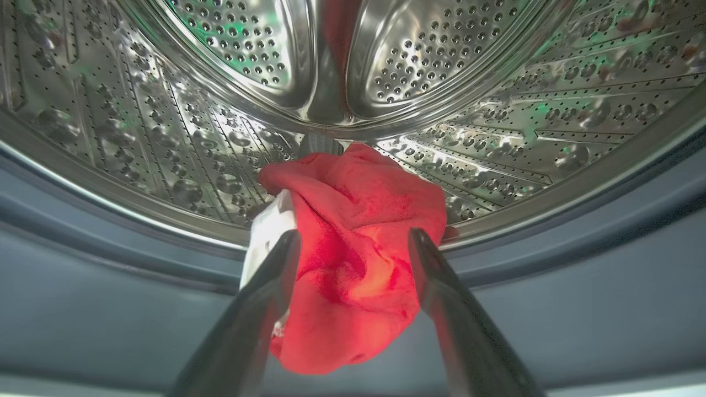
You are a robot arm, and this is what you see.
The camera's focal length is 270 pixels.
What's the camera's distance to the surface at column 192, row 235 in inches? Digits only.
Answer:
6.5
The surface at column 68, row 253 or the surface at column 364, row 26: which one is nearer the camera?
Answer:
surface at column 68, row 253
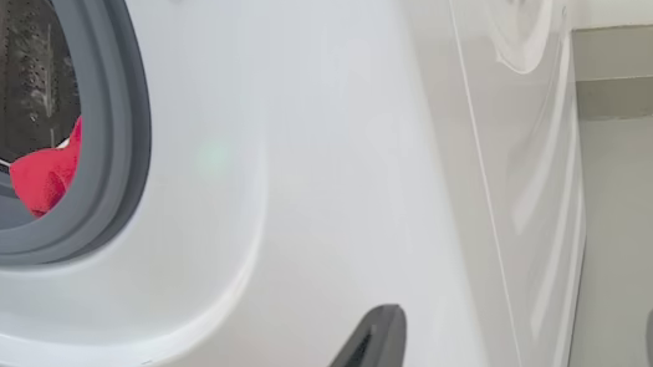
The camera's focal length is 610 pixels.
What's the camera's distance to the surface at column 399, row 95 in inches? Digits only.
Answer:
9.7
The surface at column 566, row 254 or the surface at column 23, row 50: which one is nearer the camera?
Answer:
surface at column 566, row 254
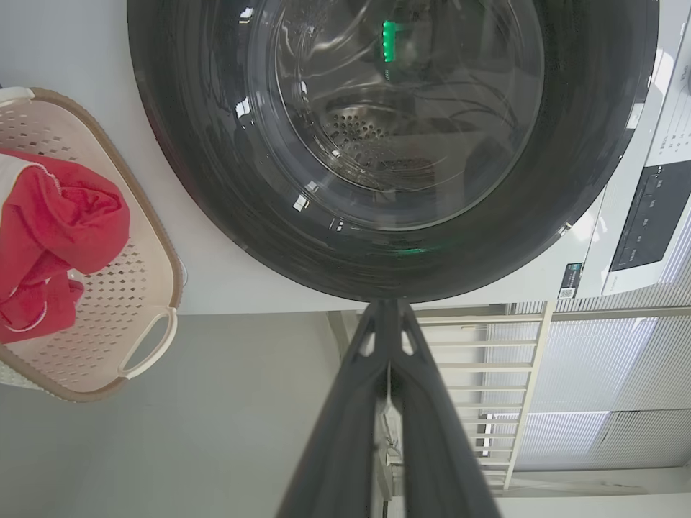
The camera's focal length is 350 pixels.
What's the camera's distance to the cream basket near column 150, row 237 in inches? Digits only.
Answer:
20.1
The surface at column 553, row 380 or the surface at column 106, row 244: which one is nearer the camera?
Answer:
surface at column 106, row 244
